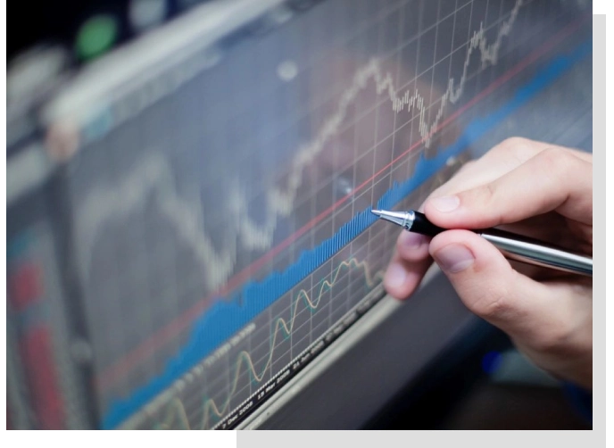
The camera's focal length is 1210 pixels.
estimated 3D distance, the pen at (500, 242) to the surface at (29, 122): 22 cm
Distance (the surface at (68, 278), the surface at (238, 319)): 9 cm
nearer the camera, the pen at (500, 242) or the surface at (68, 278): the surface at (68, 278)
camera-nearest of the surface at (29, 122) and the surface at (108, 371): the surface at (29, 122)
